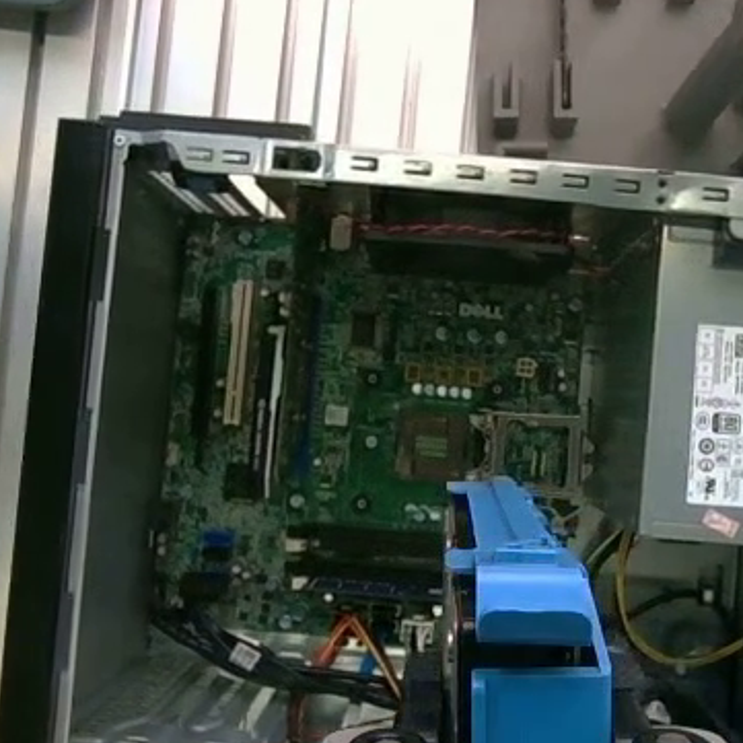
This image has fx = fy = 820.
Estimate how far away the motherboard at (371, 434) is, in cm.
48.7
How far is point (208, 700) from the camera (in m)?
0.415
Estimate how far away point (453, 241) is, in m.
0.351
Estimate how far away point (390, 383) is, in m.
0.492
